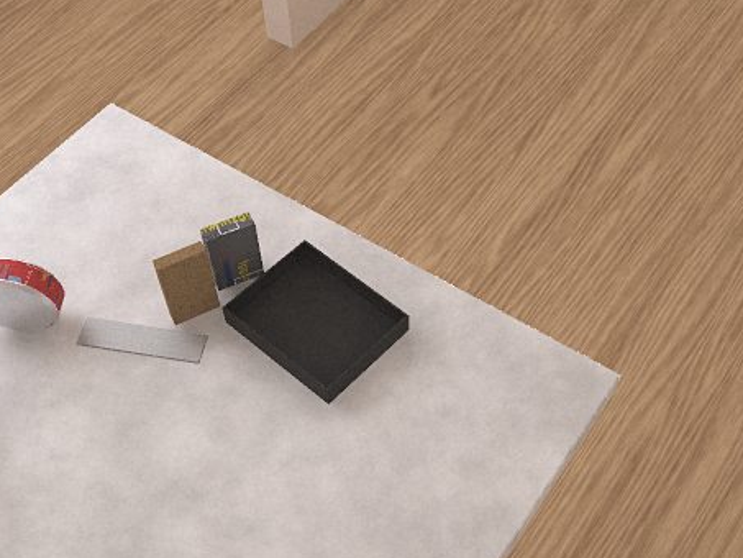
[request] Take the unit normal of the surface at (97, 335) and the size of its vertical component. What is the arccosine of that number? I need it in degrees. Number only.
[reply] 0
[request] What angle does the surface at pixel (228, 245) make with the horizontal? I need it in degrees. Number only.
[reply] 90
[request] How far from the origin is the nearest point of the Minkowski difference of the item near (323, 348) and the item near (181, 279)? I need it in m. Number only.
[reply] 0.019
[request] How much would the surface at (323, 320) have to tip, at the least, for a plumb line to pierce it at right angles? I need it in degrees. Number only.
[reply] 0
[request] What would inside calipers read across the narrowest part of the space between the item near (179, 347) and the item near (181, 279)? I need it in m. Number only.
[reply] 0.008
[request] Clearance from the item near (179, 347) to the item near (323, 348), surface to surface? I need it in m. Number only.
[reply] 0.025
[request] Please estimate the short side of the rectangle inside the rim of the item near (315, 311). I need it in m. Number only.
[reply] 0.115
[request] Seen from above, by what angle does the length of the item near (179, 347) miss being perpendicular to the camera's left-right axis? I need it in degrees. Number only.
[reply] 77
